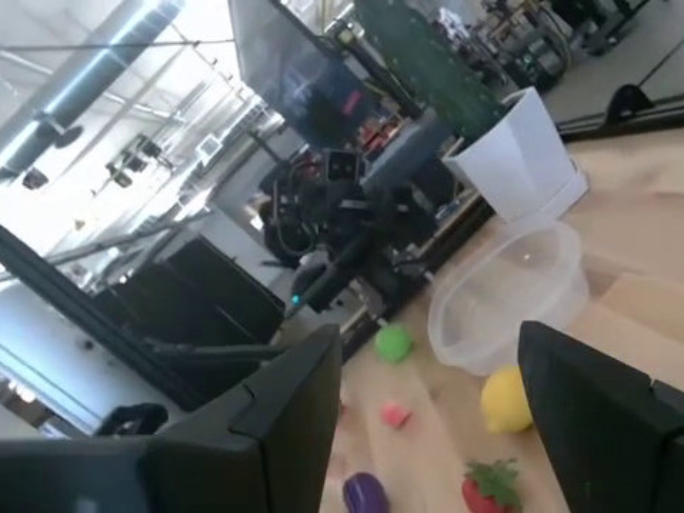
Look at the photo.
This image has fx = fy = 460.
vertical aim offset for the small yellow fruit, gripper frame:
down by 170 mm
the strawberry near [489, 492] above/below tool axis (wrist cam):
down by 193 mm
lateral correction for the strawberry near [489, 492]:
right
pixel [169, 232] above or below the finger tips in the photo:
above
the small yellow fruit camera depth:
345 mm
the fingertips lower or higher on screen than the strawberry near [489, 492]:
higher
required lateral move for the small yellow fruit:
right
